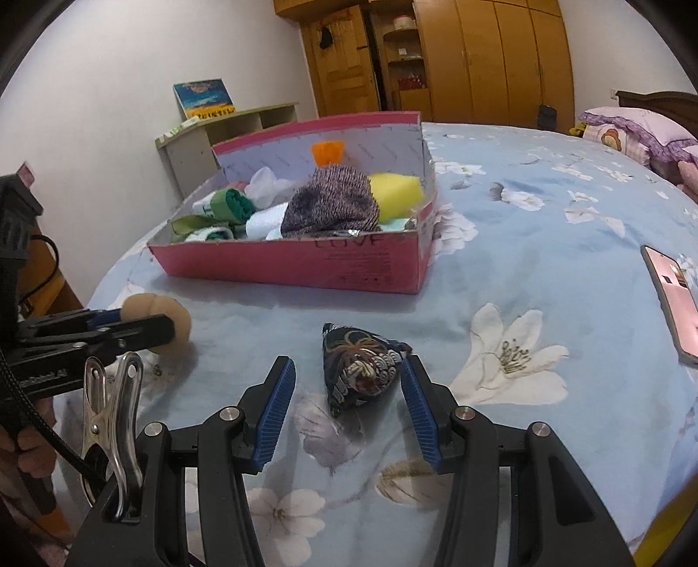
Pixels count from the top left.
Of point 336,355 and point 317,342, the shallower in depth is point 336,355.
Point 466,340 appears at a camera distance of 14 centimetres.
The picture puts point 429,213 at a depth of 17 centimetres.
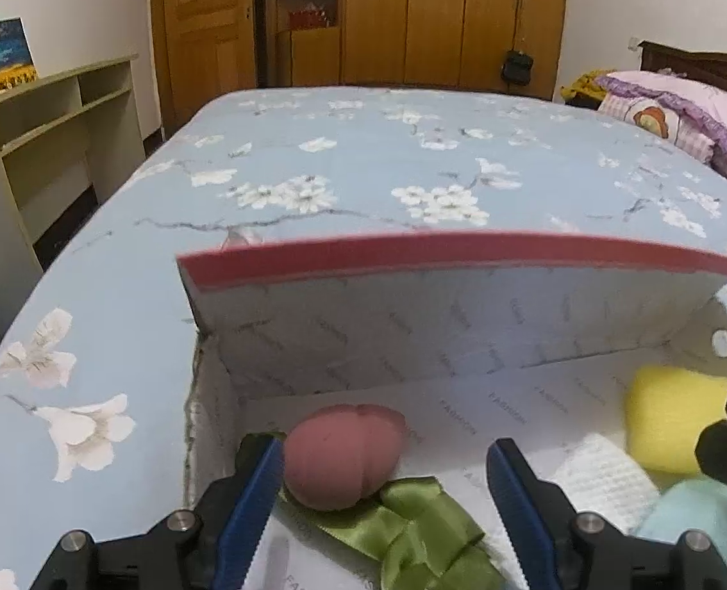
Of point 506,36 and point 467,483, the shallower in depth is point 467,483.
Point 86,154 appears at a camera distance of 159 centimetres.
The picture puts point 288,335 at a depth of 15 centimetres.
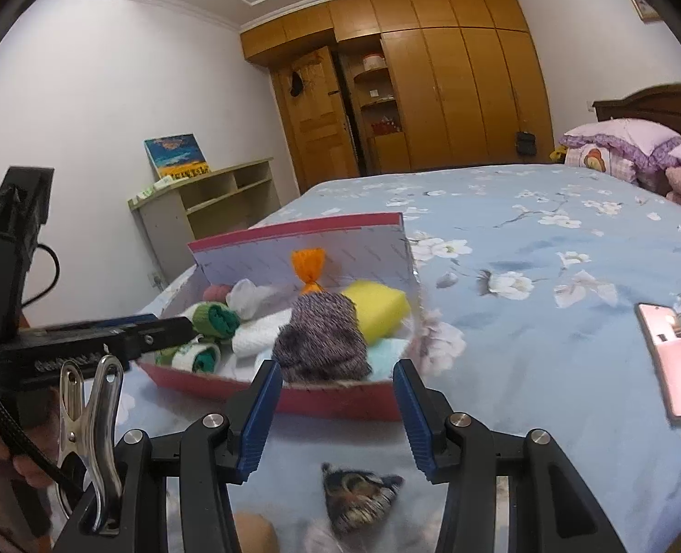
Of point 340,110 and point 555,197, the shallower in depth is point 555,197.
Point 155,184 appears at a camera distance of 130 centimetres.
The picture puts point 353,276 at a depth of 32 centimetres.
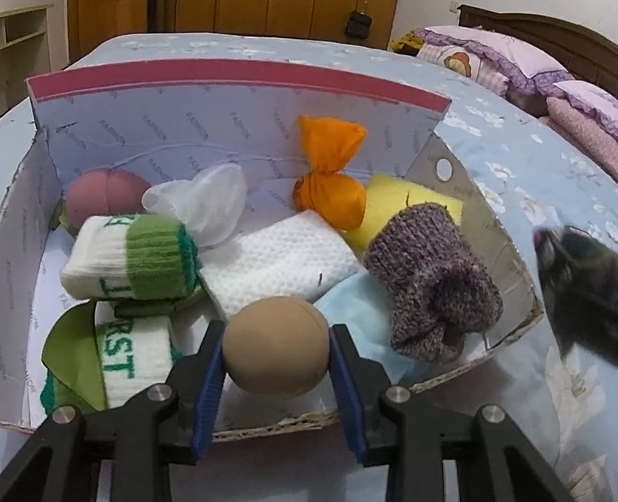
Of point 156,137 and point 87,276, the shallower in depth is point 87,276.
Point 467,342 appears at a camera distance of 17 centimetres.
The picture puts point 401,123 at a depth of 22 centimetres.
